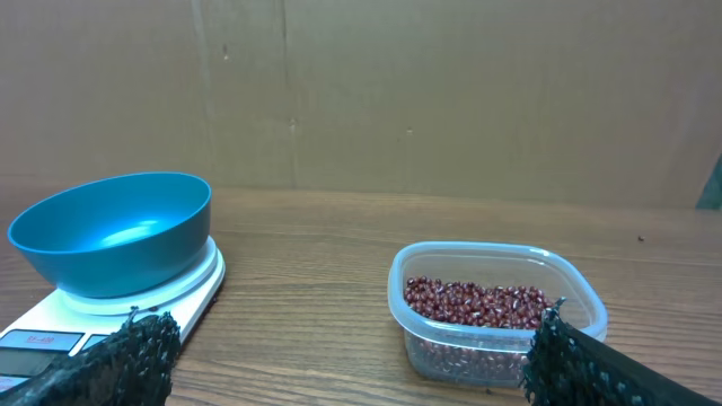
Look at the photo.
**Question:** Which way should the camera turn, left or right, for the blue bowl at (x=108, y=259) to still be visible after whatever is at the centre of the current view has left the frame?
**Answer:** left

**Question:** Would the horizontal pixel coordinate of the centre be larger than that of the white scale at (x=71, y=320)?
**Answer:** yes

